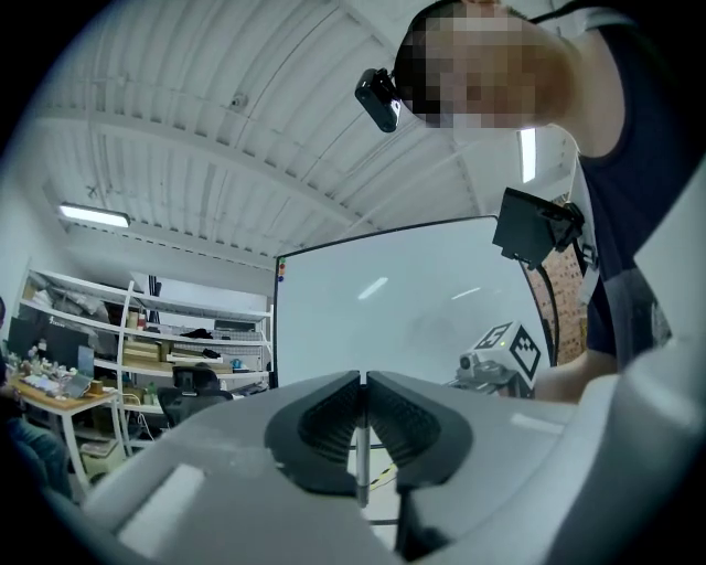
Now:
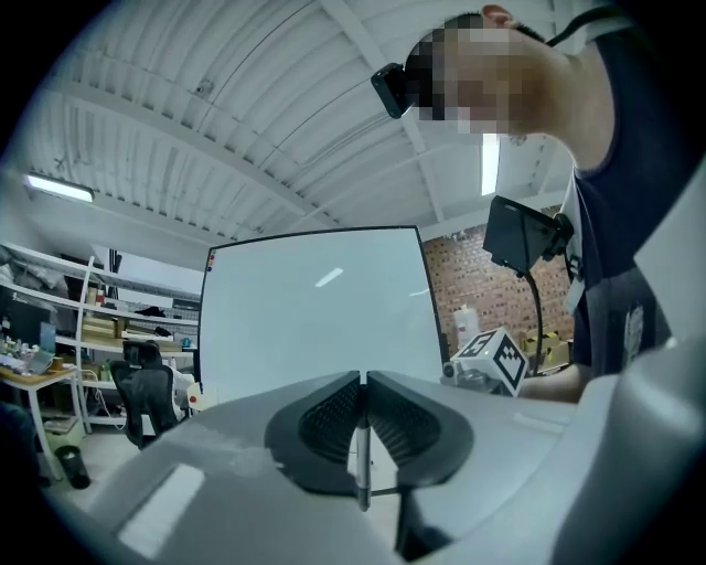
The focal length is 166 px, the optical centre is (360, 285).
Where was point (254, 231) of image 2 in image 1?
[297, 247]
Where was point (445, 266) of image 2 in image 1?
hidden
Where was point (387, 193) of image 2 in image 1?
[430, 193]
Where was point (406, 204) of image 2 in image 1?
[448, 202]
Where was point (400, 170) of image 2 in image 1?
[442, 168]
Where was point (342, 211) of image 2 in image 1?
[386, 217]
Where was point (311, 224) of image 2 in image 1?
[356, 232]
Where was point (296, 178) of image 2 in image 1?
[339, 188]
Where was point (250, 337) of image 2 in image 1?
[348, 351]
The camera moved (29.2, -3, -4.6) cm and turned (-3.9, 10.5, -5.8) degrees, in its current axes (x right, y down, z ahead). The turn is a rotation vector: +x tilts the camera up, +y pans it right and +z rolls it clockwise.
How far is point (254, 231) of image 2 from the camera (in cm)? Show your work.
Match in image 1: (297, 247)
Lens distortion: too large to triangulate
Estimated depth ~ 217.6 cm
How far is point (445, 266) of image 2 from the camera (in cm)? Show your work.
Match in image 1: hidden, so can't triangulate
Estimated depth ~ 214.9 cm
